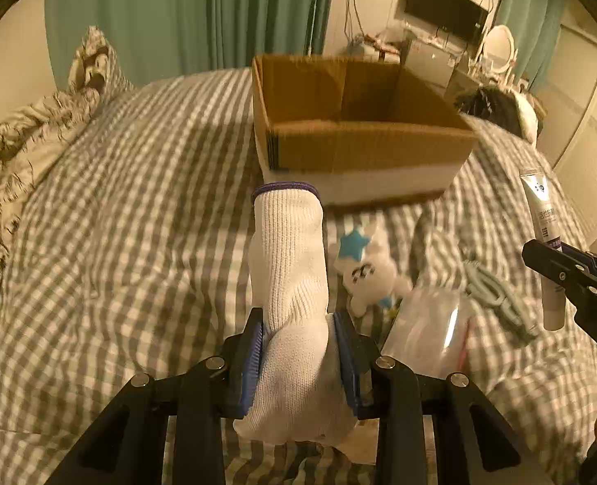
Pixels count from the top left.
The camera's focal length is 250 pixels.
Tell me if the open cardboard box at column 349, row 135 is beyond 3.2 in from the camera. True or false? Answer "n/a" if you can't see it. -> true
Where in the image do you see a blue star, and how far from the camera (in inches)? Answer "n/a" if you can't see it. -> column 354, row 245, 7.9 in
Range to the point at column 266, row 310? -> about 4.2 in
